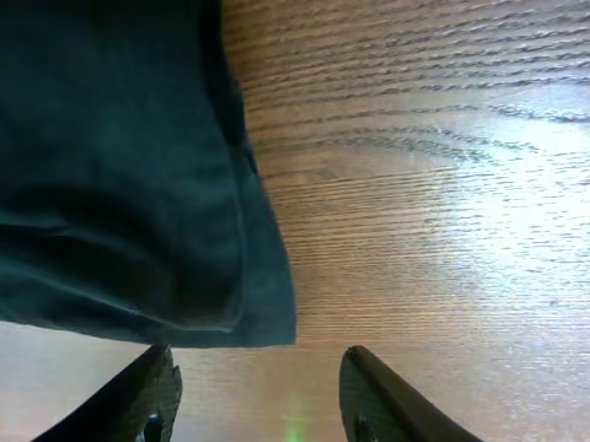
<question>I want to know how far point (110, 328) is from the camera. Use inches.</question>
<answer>About 7.6 in.</answer>
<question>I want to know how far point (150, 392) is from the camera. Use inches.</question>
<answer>About 3.0 in.</answer>
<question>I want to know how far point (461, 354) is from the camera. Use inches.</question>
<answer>About 7.7 in.</answer>
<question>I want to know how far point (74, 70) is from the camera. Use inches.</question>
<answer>About 4.4 in.</answer>
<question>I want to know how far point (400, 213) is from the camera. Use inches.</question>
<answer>About 5.7 in.</answer>
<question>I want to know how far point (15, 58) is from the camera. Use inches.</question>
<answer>About 4.3 in.</answer>
